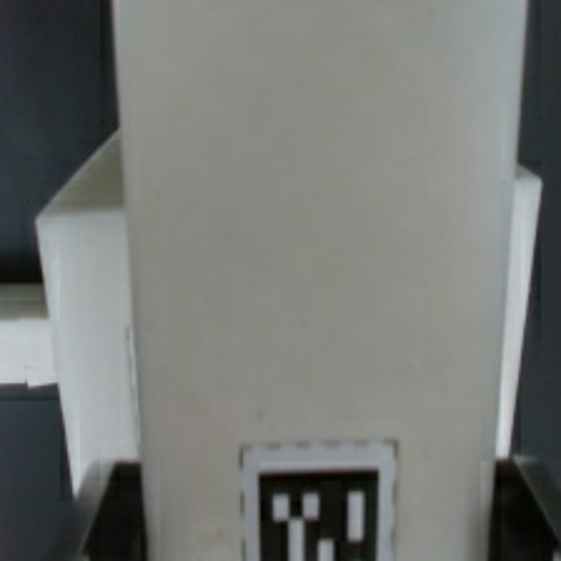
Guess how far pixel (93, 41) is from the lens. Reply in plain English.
Measured from the camera, pixel (93, 41) is 20.6 cm away.
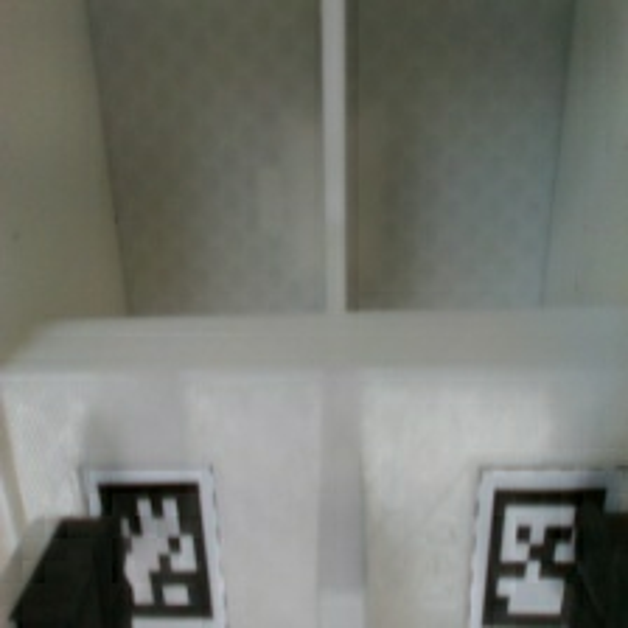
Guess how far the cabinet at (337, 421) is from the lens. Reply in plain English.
Measured from the camera, the cabinet at (337, 421) is 7.7 cm away.
